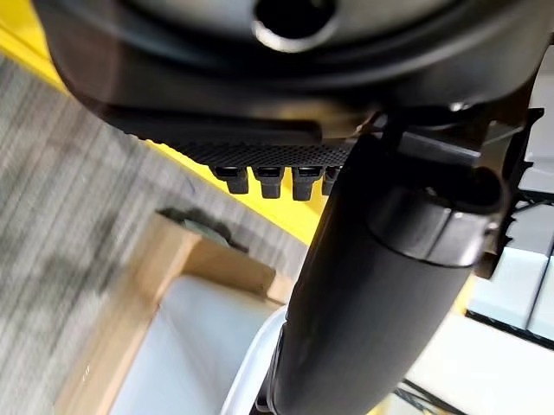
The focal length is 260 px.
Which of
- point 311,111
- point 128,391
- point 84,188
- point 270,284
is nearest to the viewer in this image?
point 311,111

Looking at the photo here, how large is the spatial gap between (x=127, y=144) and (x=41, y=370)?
0.526 meters

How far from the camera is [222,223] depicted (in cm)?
82.1

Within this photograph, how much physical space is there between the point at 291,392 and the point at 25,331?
0.724m

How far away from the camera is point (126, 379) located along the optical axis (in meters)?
0.492

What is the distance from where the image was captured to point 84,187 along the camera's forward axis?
53.7 cm

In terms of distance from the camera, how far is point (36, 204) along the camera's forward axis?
1.611 feet

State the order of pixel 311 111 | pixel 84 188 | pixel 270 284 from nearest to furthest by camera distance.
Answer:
pixel 311 111 → pixel 84 188 → pixel 270 284

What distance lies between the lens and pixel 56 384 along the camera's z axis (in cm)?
58.3

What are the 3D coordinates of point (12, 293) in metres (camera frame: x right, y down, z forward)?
(-0.536, 0.141, 0.495)

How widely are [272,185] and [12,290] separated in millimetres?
630

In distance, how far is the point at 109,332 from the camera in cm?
54.8

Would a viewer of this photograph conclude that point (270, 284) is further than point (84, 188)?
Yes

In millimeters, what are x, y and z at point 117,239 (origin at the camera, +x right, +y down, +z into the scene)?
(-401, 44, 606)

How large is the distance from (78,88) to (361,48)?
0.198 ft

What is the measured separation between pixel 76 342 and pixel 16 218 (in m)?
0.309

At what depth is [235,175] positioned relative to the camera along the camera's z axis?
0.148m

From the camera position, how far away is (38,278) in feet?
1.707

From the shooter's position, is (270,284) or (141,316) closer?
(141,316)

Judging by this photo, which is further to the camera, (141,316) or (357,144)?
(141,316)

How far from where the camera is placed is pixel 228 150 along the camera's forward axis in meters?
0.092

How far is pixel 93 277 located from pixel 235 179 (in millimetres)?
620

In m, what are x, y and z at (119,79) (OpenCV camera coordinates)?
(-0.036, -0.029, 0.054)
